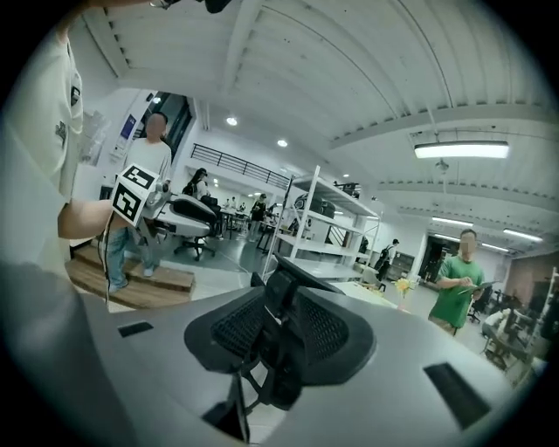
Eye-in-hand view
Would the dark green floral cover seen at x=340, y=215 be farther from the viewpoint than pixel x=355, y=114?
I can't see the dark green floral cover here.
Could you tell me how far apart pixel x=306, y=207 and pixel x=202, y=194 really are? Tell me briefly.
~2.16 m
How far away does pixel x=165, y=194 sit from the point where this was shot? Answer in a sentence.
Its depth is about 0.23 m.
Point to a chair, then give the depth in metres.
x=200, y=231, 0.23 m
